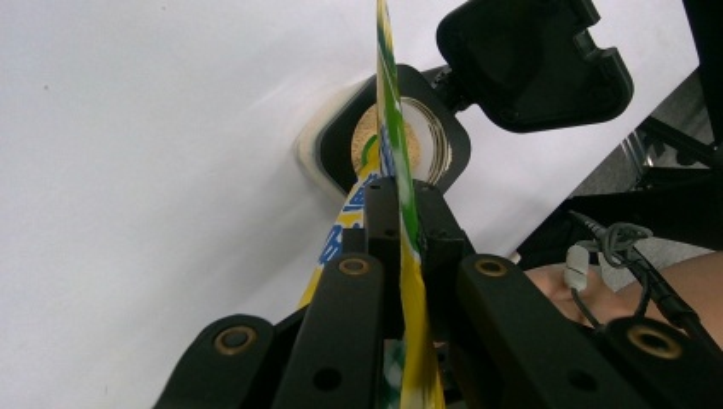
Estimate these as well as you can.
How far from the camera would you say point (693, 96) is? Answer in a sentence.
The distance from the camera to point (693, 96) is 124.6 centimeters.
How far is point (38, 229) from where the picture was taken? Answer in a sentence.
Seen from the camera, point (38, 229) lies at a depth of 21.5 centimeters.
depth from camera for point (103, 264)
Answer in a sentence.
From where the picture was taken, point (103, 264) is about 23.0 centimeters away.
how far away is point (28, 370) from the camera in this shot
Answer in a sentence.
From the viewpoint of this photo, point (28, 370) is 22.4 centimeters away.
